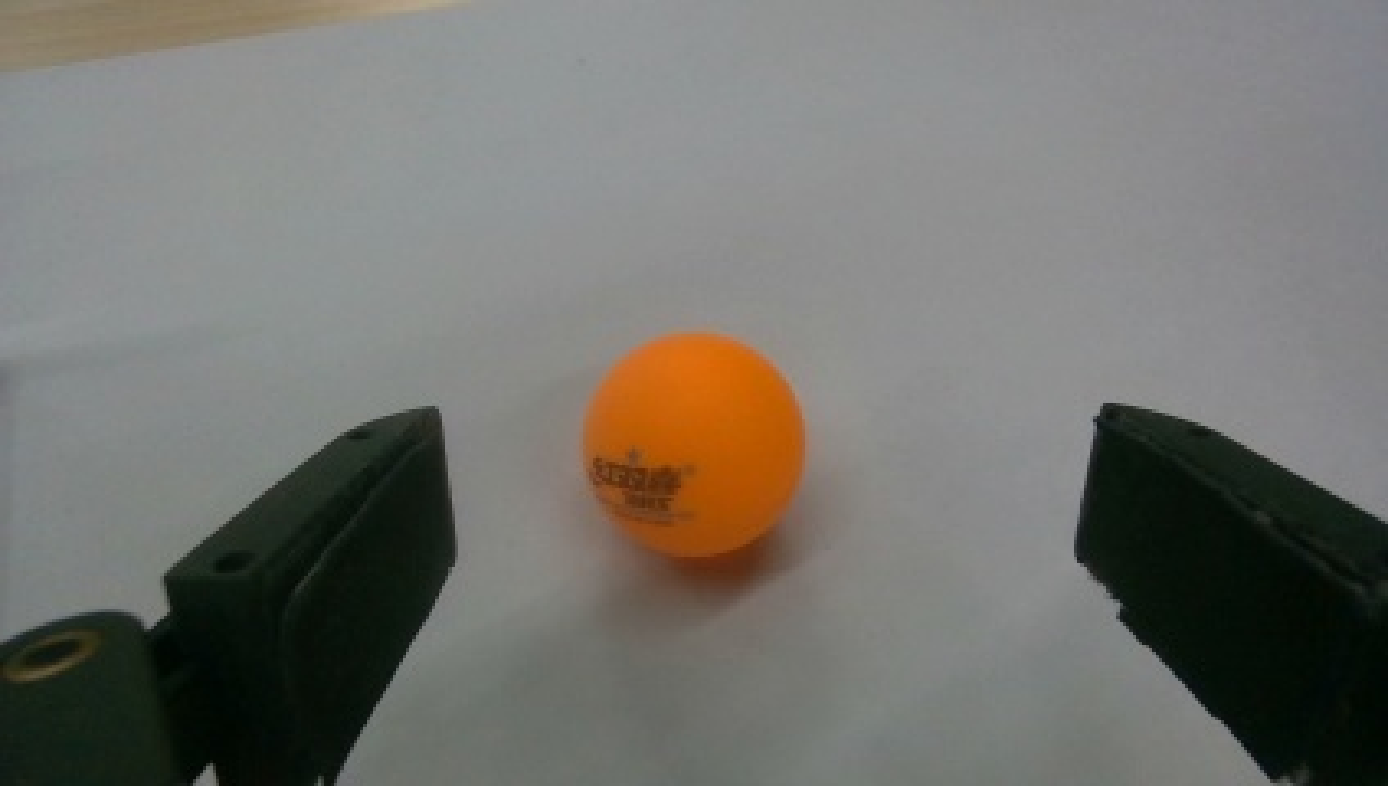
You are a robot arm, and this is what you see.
[request] Exceeds 2.6 centimetres in width: the orange ball located at x=695, y=424?
[reply] yes
[request] What distance separates the orange ball located at x=695, y=424 from the camera, in centimetres?
[reply] 11.3
